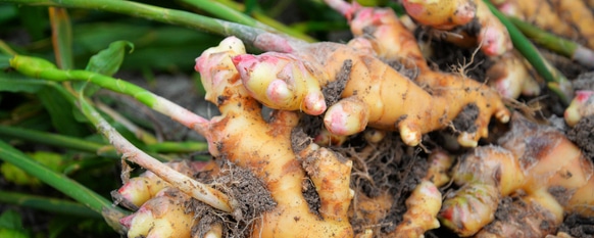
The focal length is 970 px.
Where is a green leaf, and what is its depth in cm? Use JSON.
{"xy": [104, 64], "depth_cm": 49.6}
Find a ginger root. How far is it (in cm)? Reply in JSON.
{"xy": [369, 90], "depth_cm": 45.1}
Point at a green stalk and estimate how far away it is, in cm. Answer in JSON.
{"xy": [108, 84], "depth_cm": 46.0}
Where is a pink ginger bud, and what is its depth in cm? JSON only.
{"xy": [281, 82], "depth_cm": 42.1}
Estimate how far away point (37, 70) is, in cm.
48.2
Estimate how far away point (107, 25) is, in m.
0.64
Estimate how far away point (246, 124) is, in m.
0.44
